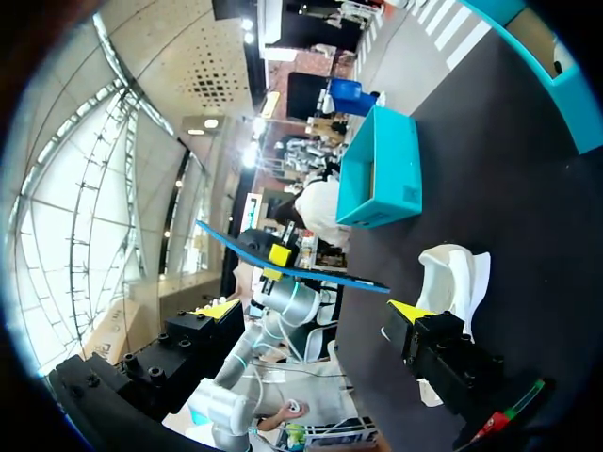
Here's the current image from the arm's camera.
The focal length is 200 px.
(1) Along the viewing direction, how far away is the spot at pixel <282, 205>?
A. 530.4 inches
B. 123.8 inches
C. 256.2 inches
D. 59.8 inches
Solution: D. 59.8 inches
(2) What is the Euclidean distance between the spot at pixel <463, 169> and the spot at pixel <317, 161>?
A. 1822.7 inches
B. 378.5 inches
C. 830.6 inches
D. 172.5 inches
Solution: D. 172.5 inches
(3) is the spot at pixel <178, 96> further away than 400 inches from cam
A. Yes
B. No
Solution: B. No
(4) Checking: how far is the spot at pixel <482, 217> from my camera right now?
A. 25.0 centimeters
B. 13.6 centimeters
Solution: A. 25.0 centimeters
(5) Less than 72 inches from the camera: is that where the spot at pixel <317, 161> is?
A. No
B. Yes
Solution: A. No
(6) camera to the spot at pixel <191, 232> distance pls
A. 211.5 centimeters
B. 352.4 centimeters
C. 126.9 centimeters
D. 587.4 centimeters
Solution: D. 587.4 centimeters
